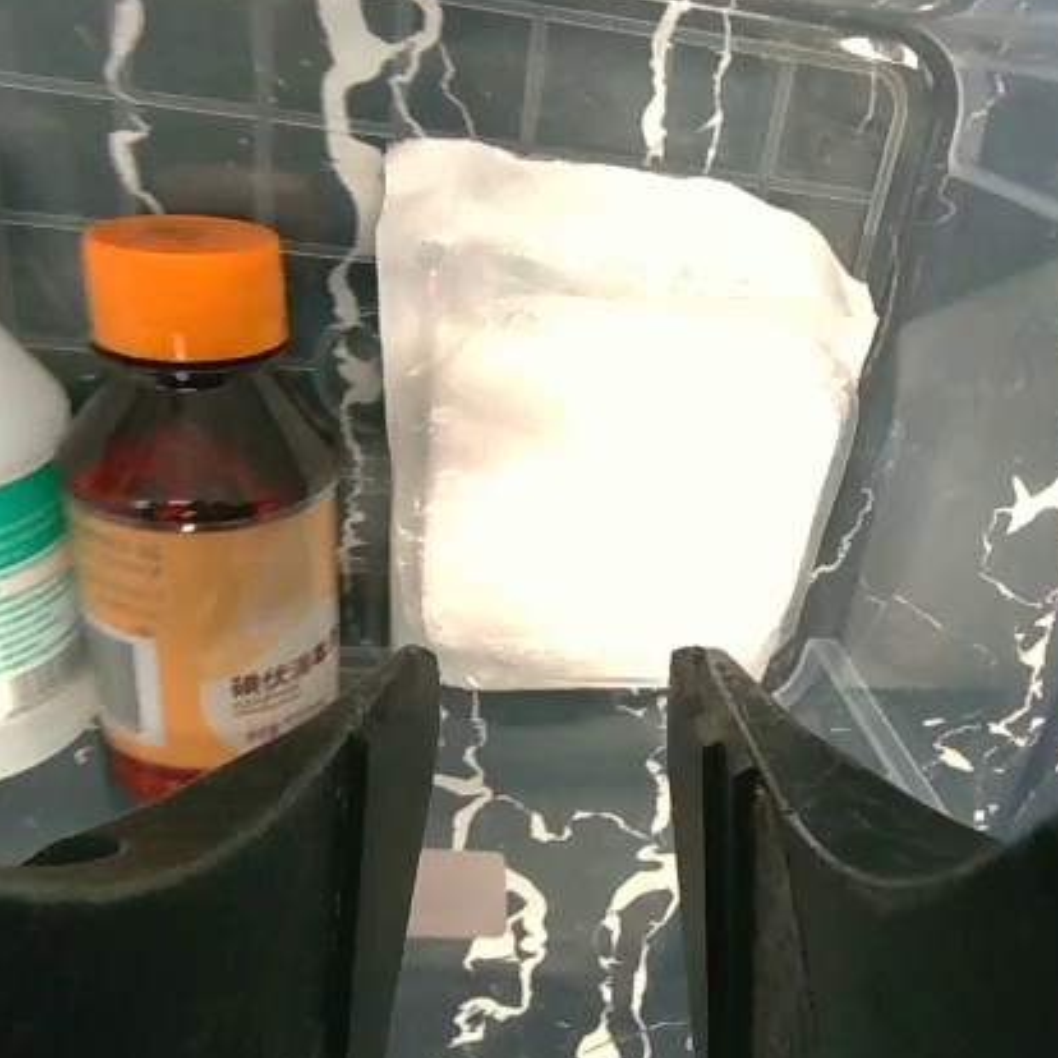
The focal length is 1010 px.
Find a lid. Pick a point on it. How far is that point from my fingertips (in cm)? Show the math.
Where the fingertips would meet: pixel (552, 664), depth ≈ 14.9 cm
Lid: pixel (182, 284), depth ≈ 14.4 cm
Ahead = object depth - fingertip depth = 14.4 - 14.9 = -0.5 cm
Right of the fingertips ≈ -5.3 cm
Down from the fingertips ≈ -5.5 cm
Total distance = √(ahead² + right² + down²) = √((-0.5)² + (-5.3)² + (-5.5)²) = 7.7 cm
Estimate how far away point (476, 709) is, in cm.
23.6
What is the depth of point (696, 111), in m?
0.177
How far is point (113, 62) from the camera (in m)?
0.160
